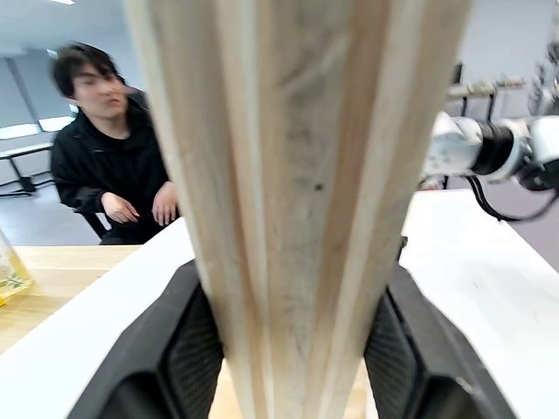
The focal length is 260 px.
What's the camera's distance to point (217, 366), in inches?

I'd estimate 3.1 in.

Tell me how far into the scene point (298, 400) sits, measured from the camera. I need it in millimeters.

I'd estimate 87 mm.

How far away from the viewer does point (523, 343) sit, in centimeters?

It's 26.1 cm away.

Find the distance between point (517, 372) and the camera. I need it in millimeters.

Point (517, 372) sits about 235 mm away.

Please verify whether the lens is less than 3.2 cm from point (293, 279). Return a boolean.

false

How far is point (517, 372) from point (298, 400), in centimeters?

approx 26.1 cm

